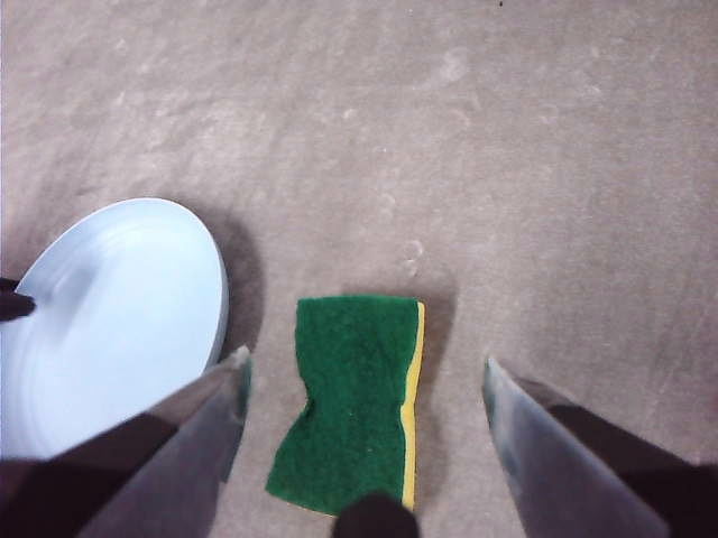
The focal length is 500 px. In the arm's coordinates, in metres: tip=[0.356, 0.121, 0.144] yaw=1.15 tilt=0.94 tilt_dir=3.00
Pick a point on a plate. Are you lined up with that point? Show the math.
Plate: pixel (126, 325)
Going straight down, the gripper lands at: (463, 452)
Gap right in the picture ~ -0.226 m
Gap up in the picture ~ 0.095 m
Picture right, in the arm's axes = (cos(yaw), sin(yaw)) = (cos(1.15), sin(1.15)) = (0.408, 0.913)
Picture up, in the arm's axes = (-sin(yaw), cos(yaw)) = (-0.913, 0.408)
Move = gap right * picture right + gap up * picture up = -0.226 * (0.408, 0.913) + 0.095 * (-0.913, 0.408) = (-0.179, -0.168) m
Goal = tip + move = (0.356, 0.121) + (-0.179, -0.168) = (0.177, -0.047) m
Length of the move = sqrt((-0.179)**2 + (-0.168)**2) = 0.245 m
Lined up (within 0.02 m)? 0.245 >= 0.02, so no
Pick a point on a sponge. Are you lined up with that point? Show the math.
Sponge: pixel (348, 448)
Going straight down, the gripper lands at: (463, 452)
Gap right in the picture ~ -0.047 m
Gap up in the picture ~ -0.001 m
Picture right, in the arm's axes = (cos(yaw), sin(yaw)) = (cos(1.15), sin(1.15)) = (0.408, 0.913)
Picture up, in the arm's axes = (-sin(yaw), cos(yaw)) = (-0.913, 0.408)
Move = gap right * picture right + gap up * picture up = -0.047 * (0.408, 0.913) + (-0.001) * (-0.913, 0.408) = (-0.018, -0.043) m
Goal = tip + move = (0.356, 0.121) + (-0.018, -0.043) = (0.338, 0.078) m
Length of the move = sqrt((-0.018)**2 + (-0.043)**2) = 0.047 m
Lined up (within 0.02 m)? 0.047 >= 0.02, so no
